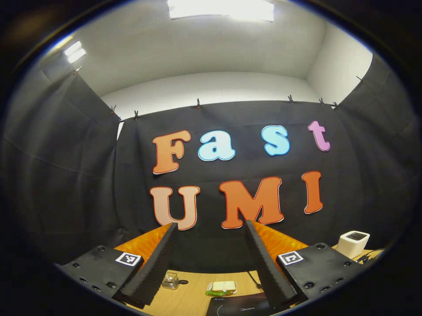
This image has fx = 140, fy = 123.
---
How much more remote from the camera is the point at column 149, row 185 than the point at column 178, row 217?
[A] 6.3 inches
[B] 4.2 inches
[B]
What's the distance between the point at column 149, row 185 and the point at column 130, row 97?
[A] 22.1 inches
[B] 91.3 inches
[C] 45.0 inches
[B]
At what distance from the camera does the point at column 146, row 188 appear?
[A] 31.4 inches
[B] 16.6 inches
[A]
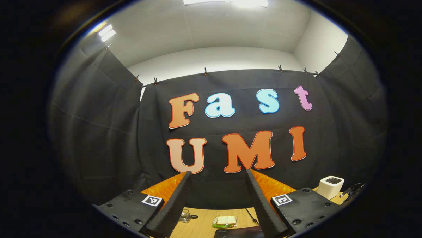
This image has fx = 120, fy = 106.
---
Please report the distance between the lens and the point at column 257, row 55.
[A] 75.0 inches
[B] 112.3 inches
[A]
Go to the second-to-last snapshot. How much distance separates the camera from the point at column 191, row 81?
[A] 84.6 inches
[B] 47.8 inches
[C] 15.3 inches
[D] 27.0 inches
[A]
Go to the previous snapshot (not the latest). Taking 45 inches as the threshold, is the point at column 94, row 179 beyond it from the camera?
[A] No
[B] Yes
[A]
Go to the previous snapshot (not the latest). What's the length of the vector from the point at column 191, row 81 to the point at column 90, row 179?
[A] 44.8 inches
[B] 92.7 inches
[B]
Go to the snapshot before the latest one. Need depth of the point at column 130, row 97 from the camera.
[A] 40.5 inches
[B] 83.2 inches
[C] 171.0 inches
[B]
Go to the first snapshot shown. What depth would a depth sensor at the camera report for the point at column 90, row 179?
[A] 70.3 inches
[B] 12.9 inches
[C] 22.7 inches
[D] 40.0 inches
[C]
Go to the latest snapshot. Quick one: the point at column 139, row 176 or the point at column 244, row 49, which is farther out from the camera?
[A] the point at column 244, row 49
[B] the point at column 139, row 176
[A]
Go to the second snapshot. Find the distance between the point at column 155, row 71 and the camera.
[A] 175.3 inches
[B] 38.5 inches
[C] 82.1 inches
[C]
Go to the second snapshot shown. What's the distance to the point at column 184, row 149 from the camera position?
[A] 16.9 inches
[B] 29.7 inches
[B]
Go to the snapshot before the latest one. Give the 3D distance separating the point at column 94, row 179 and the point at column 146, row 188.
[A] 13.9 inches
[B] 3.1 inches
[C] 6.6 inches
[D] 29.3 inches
[A]
